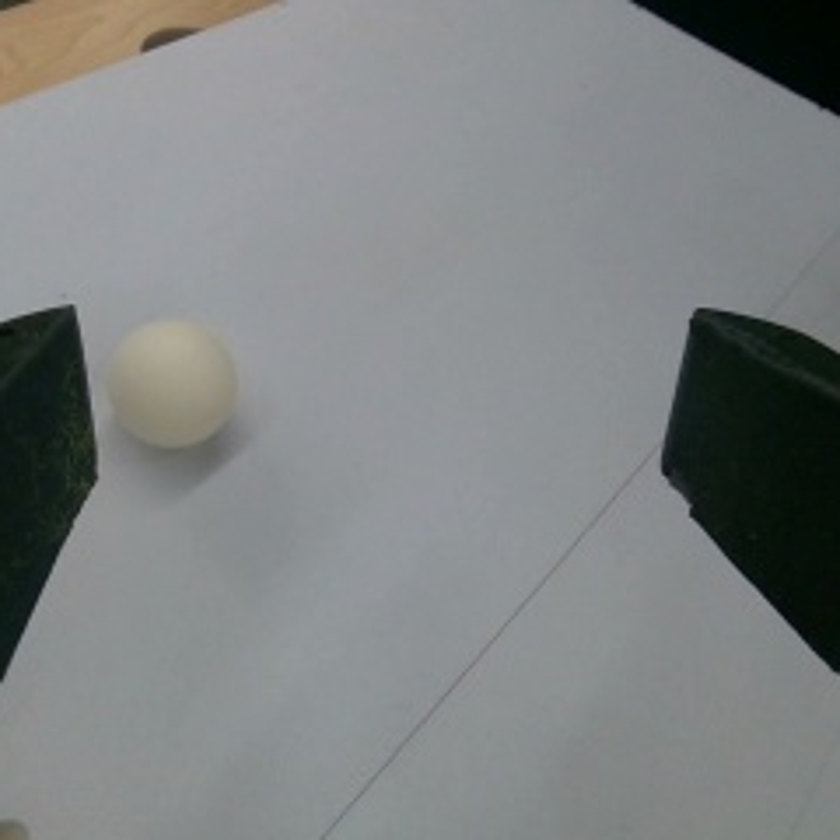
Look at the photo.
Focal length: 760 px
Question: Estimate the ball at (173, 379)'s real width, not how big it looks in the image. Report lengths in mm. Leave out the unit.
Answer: 38

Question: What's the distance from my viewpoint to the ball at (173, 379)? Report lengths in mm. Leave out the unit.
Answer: 223

